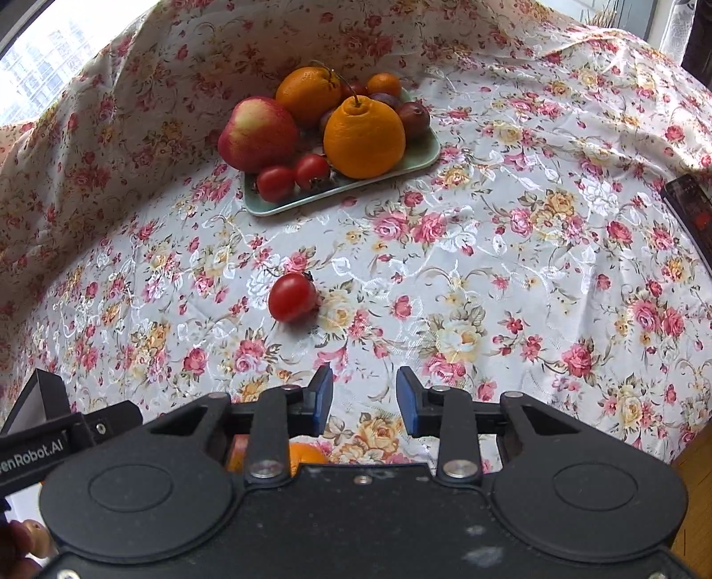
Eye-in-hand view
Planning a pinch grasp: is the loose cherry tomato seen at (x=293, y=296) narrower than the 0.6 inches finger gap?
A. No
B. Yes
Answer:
A
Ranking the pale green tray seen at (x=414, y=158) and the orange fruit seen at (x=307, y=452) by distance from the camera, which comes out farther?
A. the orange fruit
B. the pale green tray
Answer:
B
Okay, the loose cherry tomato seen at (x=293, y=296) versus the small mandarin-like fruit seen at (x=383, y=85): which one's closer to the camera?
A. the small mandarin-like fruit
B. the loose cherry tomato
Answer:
B
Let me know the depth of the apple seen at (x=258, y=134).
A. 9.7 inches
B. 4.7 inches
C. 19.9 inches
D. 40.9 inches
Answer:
A
